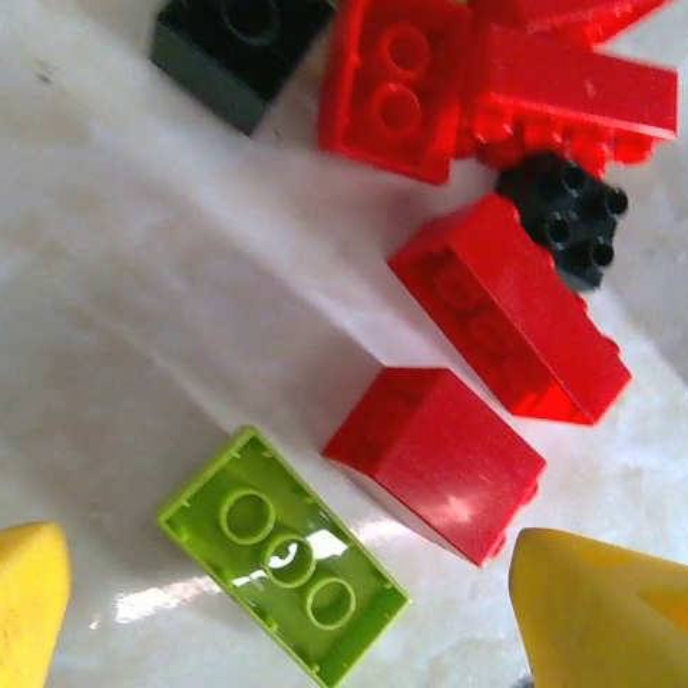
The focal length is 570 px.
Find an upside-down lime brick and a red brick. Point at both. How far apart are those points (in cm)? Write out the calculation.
Upside-down lime brick: pixel (281, 555), depth ≈ 14.2 cm
Red brick: pixel (433, 462), depth ≈ 13.1 cm
Offset in the image plane ≈ 4.4 cm
Depth offset = 14.2 - 13.1 = 1.1 cm
Straight-line distance = sqrt(offset in the image plane^2 + depth offset^2) = sqrt(4.4^2 + 1.1^2) = 4.5 cm
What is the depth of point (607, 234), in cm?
16.3
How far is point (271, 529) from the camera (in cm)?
14.1
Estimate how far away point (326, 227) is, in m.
0.157
